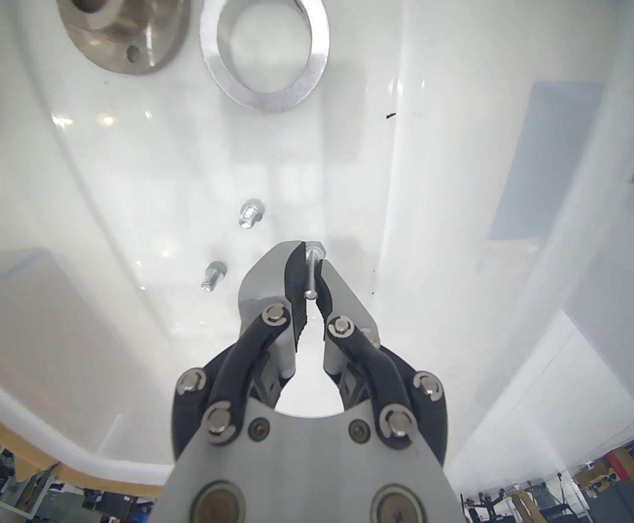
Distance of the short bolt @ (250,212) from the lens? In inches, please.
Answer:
5.3 inches
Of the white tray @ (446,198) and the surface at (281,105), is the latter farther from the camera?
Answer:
no
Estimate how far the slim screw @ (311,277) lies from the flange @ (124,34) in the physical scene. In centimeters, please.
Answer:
13.2 centimeters
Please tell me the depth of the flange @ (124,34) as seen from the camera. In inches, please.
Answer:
3.3 inches
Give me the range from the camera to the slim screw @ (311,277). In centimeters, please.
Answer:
13.1 centimeters
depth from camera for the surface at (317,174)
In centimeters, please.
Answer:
12.9 centimeters
